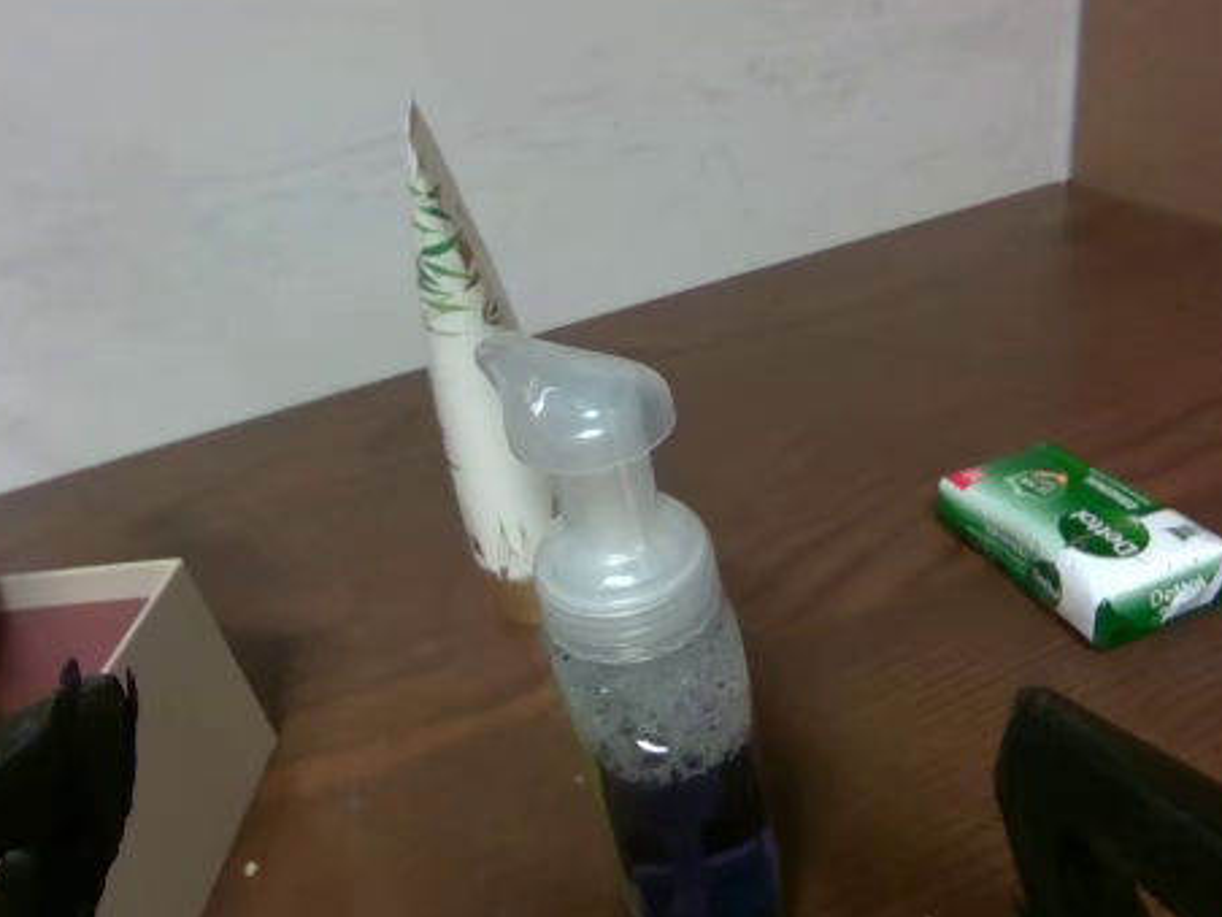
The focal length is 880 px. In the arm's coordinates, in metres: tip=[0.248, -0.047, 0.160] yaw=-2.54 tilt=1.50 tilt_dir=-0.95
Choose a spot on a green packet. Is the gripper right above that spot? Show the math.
Green packet: pixel (1107, 555)
Where the gripper would land: below the picture
Error right in the picture ≈ 0.153 m
Error up in the picture ≈ 0.177 m
Picture right, in the arm's axes = (cos(yaw), sin(yaw)) = (cos(-2.54), sin(-2.54)) = (-0.824, -0.566)
Picture up, in the arm's axes = (-sin(yaw), cos(yaw)) = (0.566, -0.824)
Move = error right · picture right + error up · picture up = 0.153 · (-0.824, -0.566) + 0.177 · (0.566, -0.824) = (-0.026, -0.232) m
Target = tip + move = (0.248, -0.047) + (-0.026, -0.232) = (0.222, -0.279) m
Length of the move = √((-0.026)² + (-0.232)²) = 0.233 m
Lined up (within 0.02 m)? 0.233 ≥ 0.02, so no
